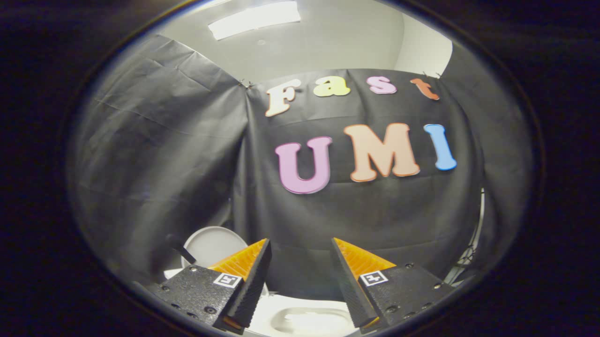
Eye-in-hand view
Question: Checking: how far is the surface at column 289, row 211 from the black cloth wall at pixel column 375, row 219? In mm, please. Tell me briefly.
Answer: Around 357 mm.

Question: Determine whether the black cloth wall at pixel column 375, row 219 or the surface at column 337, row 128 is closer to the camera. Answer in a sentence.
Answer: The black cloth wall at pixel column 375, row 219 is nearer.

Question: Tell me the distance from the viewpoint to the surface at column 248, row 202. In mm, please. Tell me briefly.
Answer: Maybe 676 mm.

